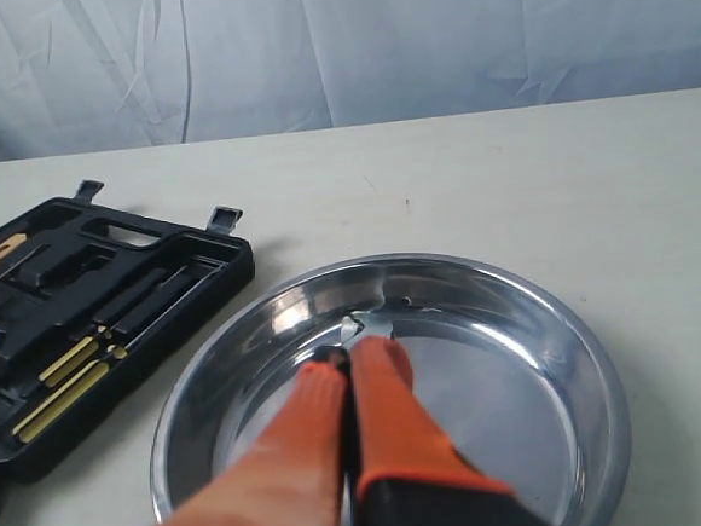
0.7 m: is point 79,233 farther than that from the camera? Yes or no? no
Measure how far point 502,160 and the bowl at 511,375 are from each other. 0.262 m
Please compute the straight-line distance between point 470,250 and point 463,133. 0.204 m
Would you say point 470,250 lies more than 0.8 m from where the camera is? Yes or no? no
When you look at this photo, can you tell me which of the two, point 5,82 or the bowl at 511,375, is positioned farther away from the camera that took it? point 5,82
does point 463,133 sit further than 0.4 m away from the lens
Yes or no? yes
